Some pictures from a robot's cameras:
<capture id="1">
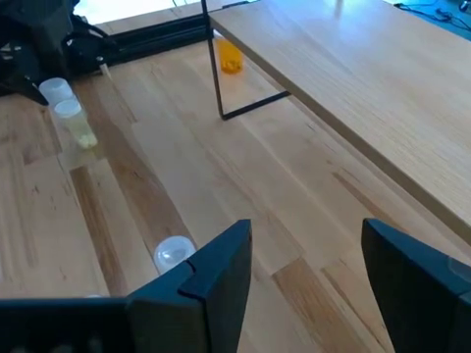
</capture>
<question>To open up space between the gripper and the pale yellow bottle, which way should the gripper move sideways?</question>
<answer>right</answer>
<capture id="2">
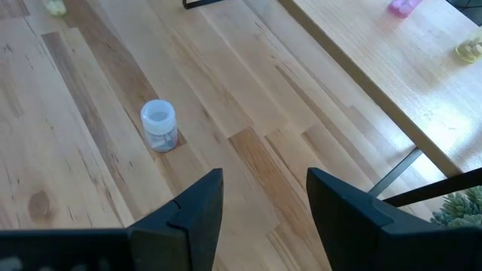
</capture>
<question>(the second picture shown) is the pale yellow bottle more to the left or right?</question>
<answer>right</answer>
